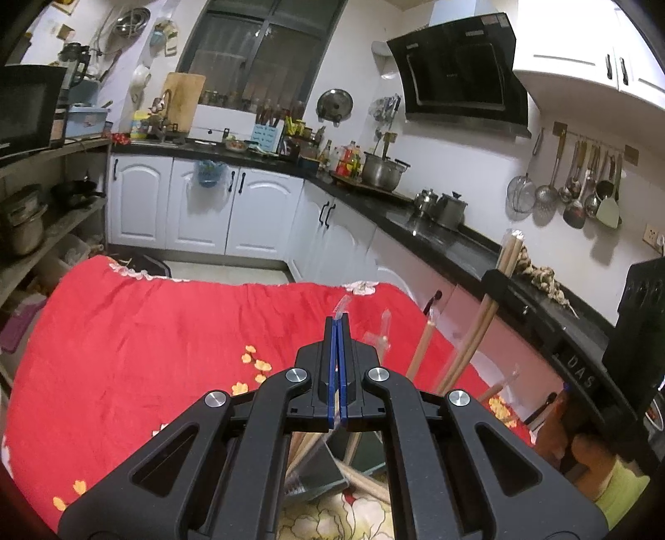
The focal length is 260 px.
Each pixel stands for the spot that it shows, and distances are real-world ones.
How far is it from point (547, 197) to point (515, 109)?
0.407 meters

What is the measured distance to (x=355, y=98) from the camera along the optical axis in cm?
186.0

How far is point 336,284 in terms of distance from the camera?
1.111m

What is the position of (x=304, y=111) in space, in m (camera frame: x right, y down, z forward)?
(-0.228, -1.237, 1.805)

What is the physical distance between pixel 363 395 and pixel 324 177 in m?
1.517

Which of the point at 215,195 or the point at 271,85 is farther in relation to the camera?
the point at 271,85

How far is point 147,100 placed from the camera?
1.229 m

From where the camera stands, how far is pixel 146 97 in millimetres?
1217

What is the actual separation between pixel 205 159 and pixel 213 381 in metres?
1.336

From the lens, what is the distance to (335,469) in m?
0.154

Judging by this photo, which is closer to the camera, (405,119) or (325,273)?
(325,273)

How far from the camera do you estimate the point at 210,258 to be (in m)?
1.559

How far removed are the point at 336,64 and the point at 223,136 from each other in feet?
3.625

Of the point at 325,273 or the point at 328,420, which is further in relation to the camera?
the point at 325,273

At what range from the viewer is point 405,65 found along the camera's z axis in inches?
46.33

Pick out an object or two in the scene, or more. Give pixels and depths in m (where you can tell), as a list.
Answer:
- dark slotted basket [320,474]: 0.164 m
- red floral cloth [166,332]: 0.321 m
- black counter [437,233]

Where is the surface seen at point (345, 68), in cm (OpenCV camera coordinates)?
(11.0, -166.2, 170.7)

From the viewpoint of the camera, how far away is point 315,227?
1358mm
